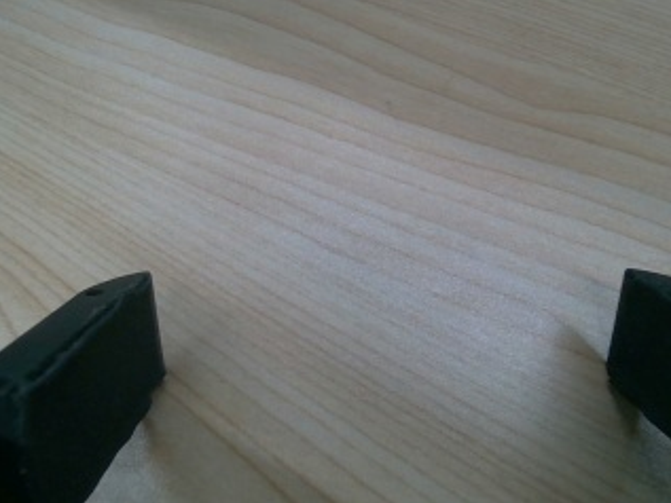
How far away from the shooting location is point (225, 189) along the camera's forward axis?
0.117m

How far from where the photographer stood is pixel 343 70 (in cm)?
13.6

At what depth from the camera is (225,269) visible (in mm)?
107

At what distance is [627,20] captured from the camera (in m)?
0.145

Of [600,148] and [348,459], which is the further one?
[600,148]

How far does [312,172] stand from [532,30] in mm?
87

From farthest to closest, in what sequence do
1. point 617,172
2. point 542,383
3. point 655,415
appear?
point 617,172
point 542,383
point 655,415

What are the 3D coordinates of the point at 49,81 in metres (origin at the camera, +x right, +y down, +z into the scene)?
(-0.084, -0.050, 0.135)

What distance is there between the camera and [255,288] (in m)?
0.105

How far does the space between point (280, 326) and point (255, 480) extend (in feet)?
0.100

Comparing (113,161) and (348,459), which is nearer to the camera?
(348,459)

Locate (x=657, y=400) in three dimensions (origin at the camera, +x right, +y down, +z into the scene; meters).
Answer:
(0.052, 0.024, 0.073)

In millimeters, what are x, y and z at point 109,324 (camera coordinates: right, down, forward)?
(-33, 10, 66)

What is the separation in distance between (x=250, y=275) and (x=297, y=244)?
0.043 ft

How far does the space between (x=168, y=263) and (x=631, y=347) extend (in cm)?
9.6

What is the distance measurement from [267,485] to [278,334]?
29mm

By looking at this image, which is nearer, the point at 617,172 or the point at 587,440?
the point at 587,440

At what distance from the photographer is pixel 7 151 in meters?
0.124

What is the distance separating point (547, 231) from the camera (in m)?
0.111

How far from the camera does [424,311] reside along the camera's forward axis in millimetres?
102

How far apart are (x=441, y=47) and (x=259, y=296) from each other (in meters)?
0.095

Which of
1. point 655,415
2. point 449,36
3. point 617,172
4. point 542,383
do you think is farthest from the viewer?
point 449,36

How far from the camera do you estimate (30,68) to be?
0.452 ft
